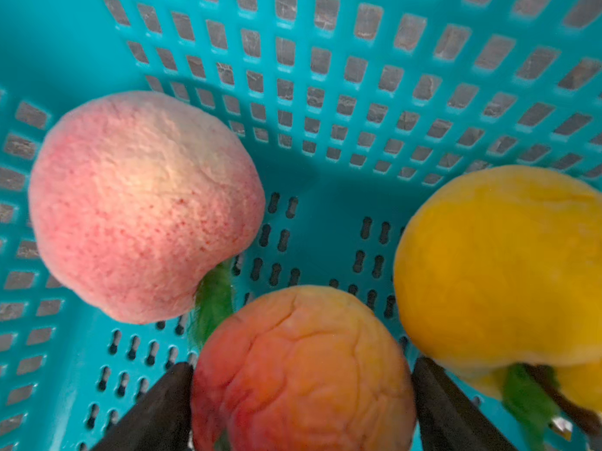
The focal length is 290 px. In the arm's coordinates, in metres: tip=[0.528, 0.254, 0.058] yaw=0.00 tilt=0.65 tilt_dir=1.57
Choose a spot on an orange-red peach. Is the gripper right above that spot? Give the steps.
Orange-red peach: pixel (297, 388)
Where the gripper would land: (303, 387)
Error right in the picture ≈ -0.002 m
Error up in the picture ≈ 0.008 m
Picture right, in the arm's axes = (cos(yaw), sin(yaw)) = (cos(0.00), sin(0.00)) = (1.000, 0.000)
Picture up, in the arm's axes = (-sin(yaw), cos(yaw)) = (0.000, 1.000)
Move = error right × picture right + error up × picture up = -0.002 × (1.000, 0.000) + 0.008 × (0.000, 1.000) = (-0.002, 0.008) m
Target = tip + move = (0.528, 0.254) + (-0.002, 0.008) = (0.526, 0.262) m
Length of the move = √((-0.002)² + 0.008²) = 0.008 m
Lined up (within 0.02 m)? 0.008 < 0.02, so yes
